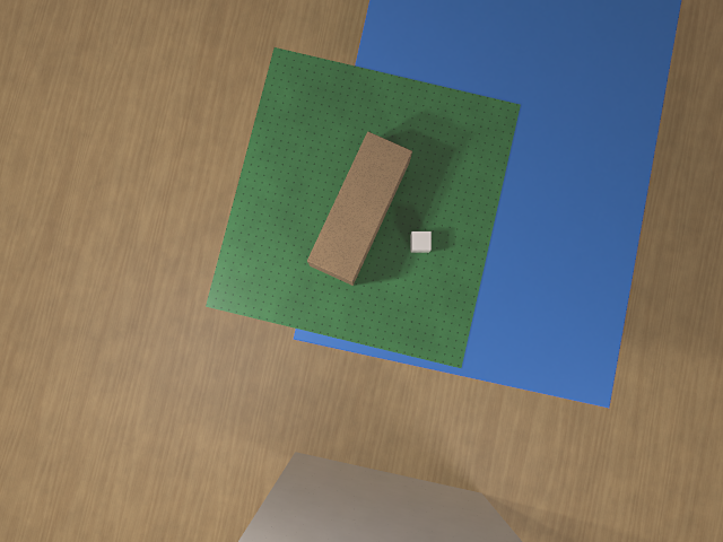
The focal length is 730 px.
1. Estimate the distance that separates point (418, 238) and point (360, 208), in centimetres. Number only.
10.9
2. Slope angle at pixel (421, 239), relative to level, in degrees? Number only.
0
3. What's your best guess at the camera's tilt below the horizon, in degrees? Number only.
84
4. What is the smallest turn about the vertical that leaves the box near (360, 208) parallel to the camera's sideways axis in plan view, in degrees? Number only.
65
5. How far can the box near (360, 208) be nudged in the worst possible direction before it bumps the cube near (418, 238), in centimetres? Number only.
5.1
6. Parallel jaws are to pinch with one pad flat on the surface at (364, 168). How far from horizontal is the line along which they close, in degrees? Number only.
90
